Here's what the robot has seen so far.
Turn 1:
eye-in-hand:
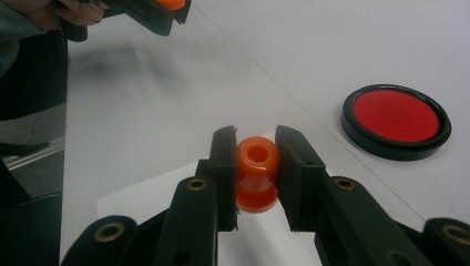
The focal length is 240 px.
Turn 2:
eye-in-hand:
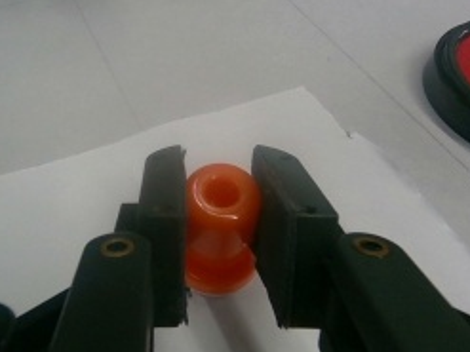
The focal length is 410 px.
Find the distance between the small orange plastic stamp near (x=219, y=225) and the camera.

roughly 8.8cm

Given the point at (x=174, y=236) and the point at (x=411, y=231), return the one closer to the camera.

the point at (x=174, y=236)

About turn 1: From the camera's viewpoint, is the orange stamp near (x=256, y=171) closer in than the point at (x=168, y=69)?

yep

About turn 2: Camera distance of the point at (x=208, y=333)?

roughly 10.7cm

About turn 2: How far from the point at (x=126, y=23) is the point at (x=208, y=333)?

roughly 13.5cm

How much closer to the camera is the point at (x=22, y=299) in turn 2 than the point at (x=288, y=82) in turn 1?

12.7cm

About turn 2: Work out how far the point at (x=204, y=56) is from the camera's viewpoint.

roughly 16.9cm

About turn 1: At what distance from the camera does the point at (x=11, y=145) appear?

roughly 113.1cm

